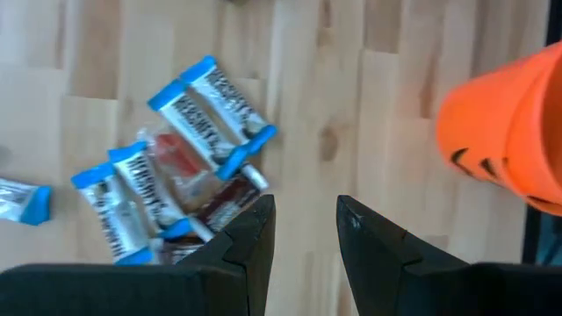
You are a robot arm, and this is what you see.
Question: What's the approach distance from the fingertips to the orange basket near column 508, row 132?
Answer: 10.6 centimeters.

Question: How far to the left or right of where the gripper is pointing is the orange basket near column 508, row 132?
Answer: Right 15.6 centimeters.

Question: wrist view, how much up or down to line the jaws with the orange basket near column 508, row 132?
Answer: Up 0.4 centimeters.

